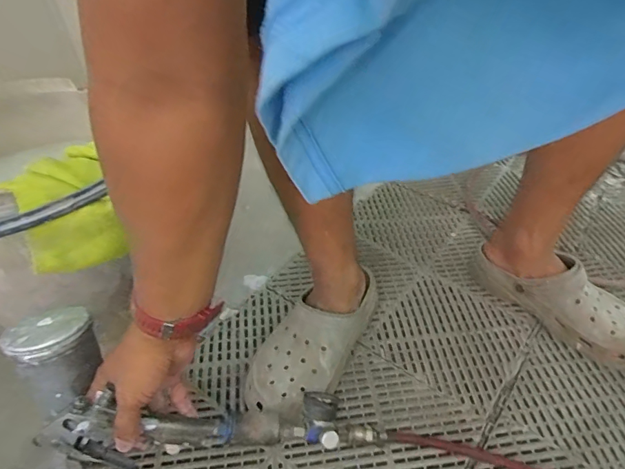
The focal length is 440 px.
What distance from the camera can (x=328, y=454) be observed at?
54.2 cm

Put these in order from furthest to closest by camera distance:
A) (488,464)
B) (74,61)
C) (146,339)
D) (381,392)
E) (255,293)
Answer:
(74,61) → (255,293) → (381,392) → (488,464) → (146,339)

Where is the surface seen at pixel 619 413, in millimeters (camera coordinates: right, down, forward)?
(412, 241, 569)

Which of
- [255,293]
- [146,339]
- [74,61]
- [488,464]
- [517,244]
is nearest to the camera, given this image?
[146,339]

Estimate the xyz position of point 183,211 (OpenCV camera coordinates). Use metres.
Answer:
(-0.091, -0.016, 0.318)

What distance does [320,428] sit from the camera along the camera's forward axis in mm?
495

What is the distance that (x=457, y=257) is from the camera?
2.636 ft

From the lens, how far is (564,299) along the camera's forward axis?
0.64 m

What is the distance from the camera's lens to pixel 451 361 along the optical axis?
641 mm

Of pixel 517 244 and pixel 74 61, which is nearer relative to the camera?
pixel 517 244

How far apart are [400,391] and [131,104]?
50.7cm

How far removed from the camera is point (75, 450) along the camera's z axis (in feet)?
1.48

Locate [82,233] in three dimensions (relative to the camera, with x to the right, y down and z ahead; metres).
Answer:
(-0.235, 0.000, 0.467)

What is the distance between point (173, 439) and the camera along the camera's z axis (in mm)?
463

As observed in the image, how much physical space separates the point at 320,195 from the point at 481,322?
21.81 inches

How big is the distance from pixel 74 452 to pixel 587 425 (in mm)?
611

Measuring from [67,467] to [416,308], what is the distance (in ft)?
1.66

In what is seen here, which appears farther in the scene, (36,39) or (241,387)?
(36,39)

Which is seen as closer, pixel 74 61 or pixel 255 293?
pixel 255 293

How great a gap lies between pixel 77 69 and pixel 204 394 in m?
0.62

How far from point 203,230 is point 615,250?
804 millimetres

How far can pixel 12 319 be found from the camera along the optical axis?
0.57 meters

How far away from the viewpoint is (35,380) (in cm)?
44.5
